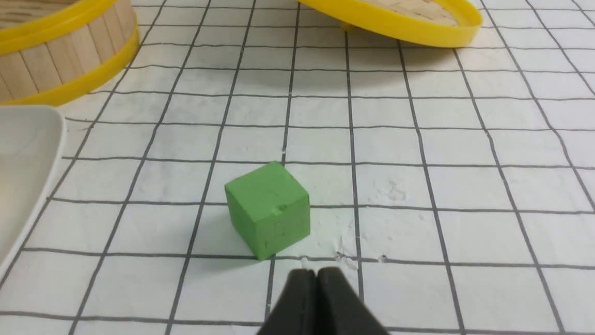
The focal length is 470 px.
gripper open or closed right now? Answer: It looks closed, with the dark fingers together at the bottom of the view.
What's the 3D distance the point at (292, 314) to the point at (207, 193)? No need to be exact. Answer in a sentence. Answer: The 3D distance between the point at (292, 314) and the point at (207, 193) comes to 22 centimetres.
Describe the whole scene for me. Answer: A small green block sits on a white surface marked with a grid of dark lines. Round items with yellow rims are partly visible along the top and upper left, and a white rounded object is cut off at the left edge. The dark tip of the gripper pokes in at the bottom center.
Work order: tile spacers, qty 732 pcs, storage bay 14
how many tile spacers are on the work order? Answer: 732 pcs
Compare the depth of the point at (552, 246) and the point at (292, 314). Which is farther? Answer in a sentence. Answer: Between the point at (552, 246) and the point at (292, 314), the object deeper in the scene is the point at (552, 246).
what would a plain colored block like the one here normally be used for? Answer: It's typically used for stacking, building or pick-and-place practice.
